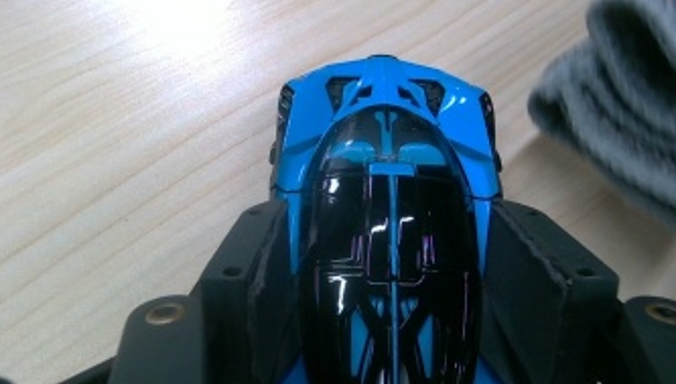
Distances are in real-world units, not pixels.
- point-to-point distance the spot at (x=417, y=350)–the spot at (x=593, y=196): 10.5 cm.
- the spot at (x=153, y=96) to the spot at (x=193, y=110) straight line: 1.8 cm.
- sensor-to-spot at (x=443, y=340) distance: 8.1 cm.
- depth to the spot at (x=593, y=196): 14.9 cm.
